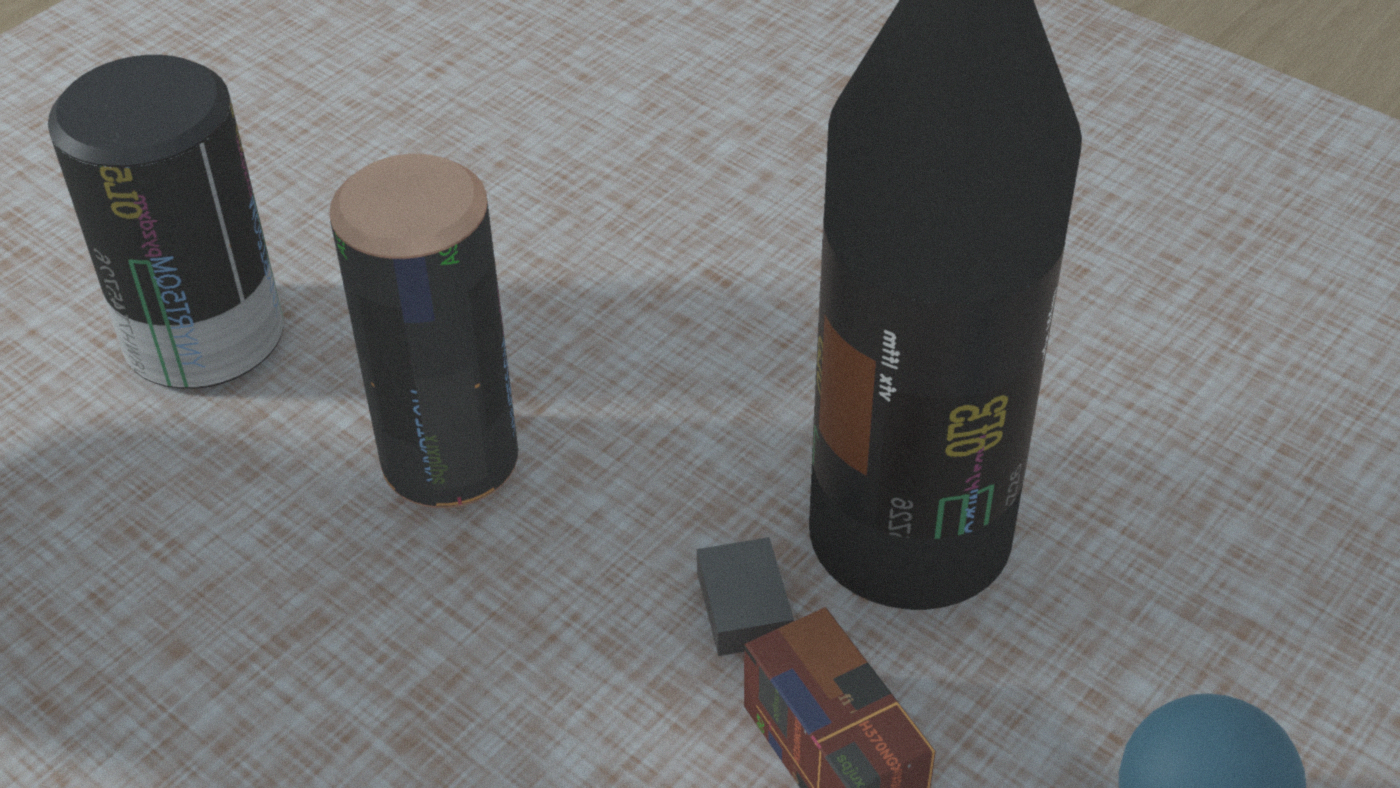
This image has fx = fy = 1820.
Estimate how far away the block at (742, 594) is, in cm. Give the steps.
Physical size ≈ 2.9 cm
Opposite edges: (705, 604), (783, 584)
Size in the image = √((783 - 705)² + (604 - 584)²) = 81 px
Depth = focal length × physical size / size in the image = 1820 × 2.9 / 81 = 65.2 cm
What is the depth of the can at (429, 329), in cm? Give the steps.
Physical size ≈ 5.2 cm
Opposite edges: (354, 339), (502, 321)
Size in the image = √((502 - 354)² + (339 - 321)²) = 149 px
Depth = focal length × physical size / size in the image = 1820 × 5.2 / 149 = 63.5 cm
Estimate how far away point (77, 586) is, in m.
0.665
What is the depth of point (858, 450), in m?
0.606
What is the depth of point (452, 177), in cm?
61.6
